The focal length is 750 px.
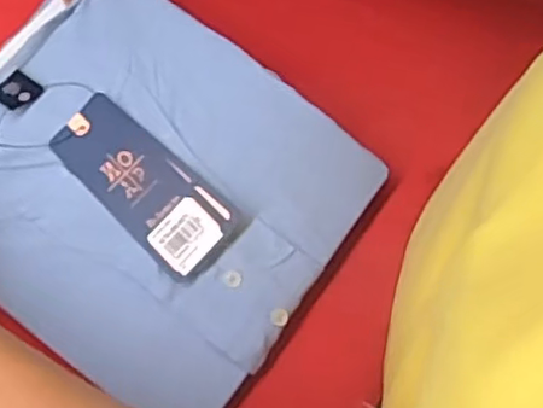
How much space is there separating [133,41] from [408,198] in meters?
0.198

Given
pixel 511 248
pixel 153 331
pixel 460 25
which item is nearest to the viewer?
pixel 511 248

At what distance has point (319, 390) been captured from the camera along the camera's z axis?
1.507 feet

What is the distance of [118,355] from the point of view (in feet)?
1.412

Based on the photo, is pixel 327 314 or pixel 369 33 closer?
pixel 327 314

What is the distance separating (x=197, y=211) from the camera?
43.2 centimetres

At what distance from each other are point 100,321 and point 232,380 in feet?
0.271

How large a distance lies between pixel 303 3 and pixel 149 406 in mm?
282

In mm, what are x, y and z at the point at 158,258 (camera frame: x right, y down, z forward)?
(-64, 31, 433)

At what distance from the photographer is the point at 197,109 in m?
0.450

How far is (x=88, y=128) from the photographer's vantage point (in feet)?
1.483

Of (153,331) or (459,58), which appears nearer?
(153,331)

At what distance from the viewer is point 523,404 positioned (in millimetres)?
233

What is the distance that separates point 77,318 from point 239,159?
0.425 ft

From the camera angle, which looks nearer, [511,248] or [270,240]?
[511,248]

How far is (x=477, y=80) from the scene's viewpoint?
0.508 metres

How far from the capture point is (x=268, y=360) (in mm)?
453

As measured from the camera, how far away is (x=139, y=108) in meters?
0.452

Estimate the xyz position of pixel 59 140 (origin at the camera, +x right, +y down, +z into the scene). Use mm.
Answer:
(-127, -38, 453)

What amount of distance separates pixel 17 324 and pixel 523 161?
0.299 m

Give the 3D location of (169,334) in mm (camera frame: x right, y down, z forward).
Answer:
(-58, 74, 433)

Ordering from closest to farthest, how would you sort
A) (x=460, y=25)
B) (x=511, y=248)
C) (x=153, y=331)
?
(x=511, y=248)
(x=153, y=331)
(x=460, y=25)

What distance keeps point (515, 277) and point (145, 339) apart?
0.773 feet
